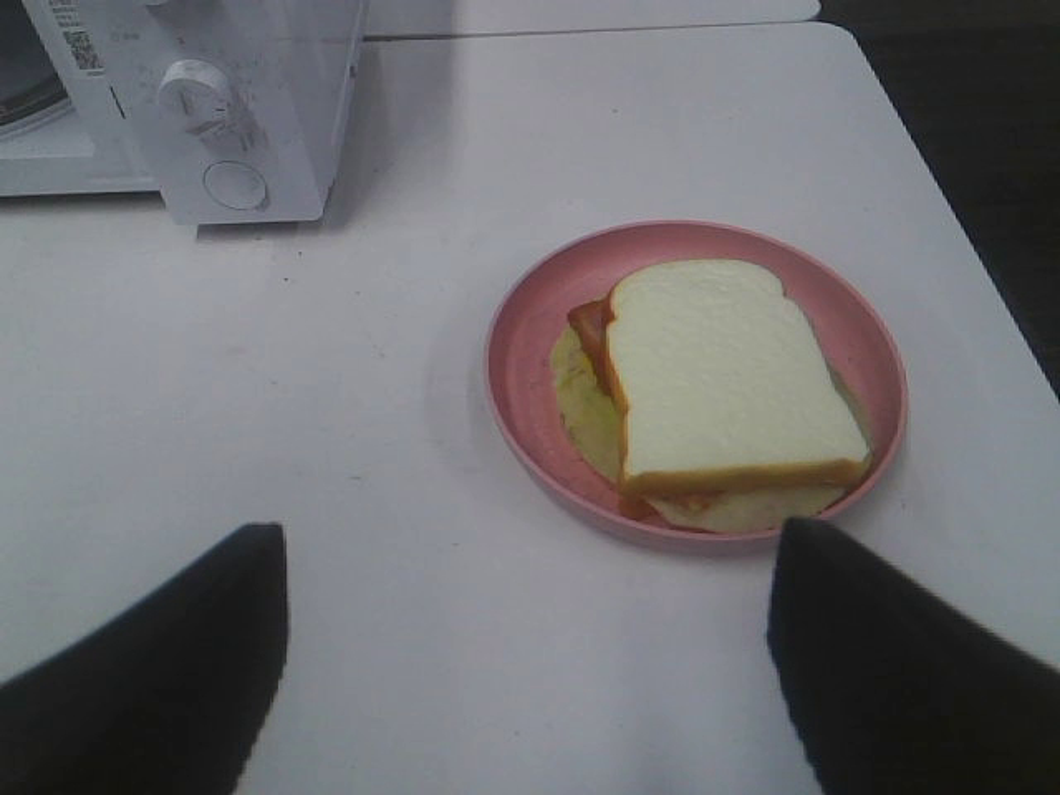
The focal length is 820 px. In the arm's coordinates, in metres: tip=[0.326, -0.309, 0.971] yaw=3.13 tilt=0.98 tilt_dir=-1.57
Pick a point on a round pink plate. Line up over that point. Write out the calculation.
Round pink plate: at (557, 289)
Going straight down, the gripper lands: below the image
Error right in the image ≈ 0.019 m
Error up in the image ≈ 0.268 m
Image right, in the arm's axes = (cos(yaw), sin(yaw)) = (cos(3.13), sin(3.13)) = (-1.000, 0.012)
Image up, in the arm's axes = (-sin(yaw), cos(yaw)) = (-0.012, -1.000)
Move = error right * image right + error up * image up = 0.019 * (-1.000, 0.012) + 0.268 * (-0.012, -1.000) = (-0.022, -0.268) m
New position = tip + move = (0.326, -0.309) + (-0.022, -0.268) = (0.304, -0.577) m
Length of the move = sqrt((-0.022)^2 + (-0.268)^2) = 0.269 m
Lined up before moving (within 0.02 m)? 0.269 >= 0.02, so no
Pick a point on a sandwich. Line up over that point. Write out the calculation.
Sandwich: at (719, 373)
Going straight down, the gripper lands: below the image
Error right in the image ≈ 0.092 m
Error up in the image ≈ 0.178 m
Image right, in the arm's axes = (cos(yaw), sin(yaw)) = (cos(3.13), sin(3.13)) = (-1.000, 0.012)
Image up, in the arm's axes = (-sin(yaw), cos(yaw)) = (-0.012, -1.000)
Move = error right * image right + error up * image up = 0.092 * (-1.000, 0.012) + 0.178 * (-0.012, -1.000) = (-0.094, -0.177) m
New position = tip + move = (0.326, -0.309) + (-0.094, -0.177) = (0.232, -0.486) m
Length of the move = sqrt((-0.094)^2 + (-0.177)^2) = 0.200 m
Lined up before moving (within 0.02 m)? 0.200 >= 0.02, so no
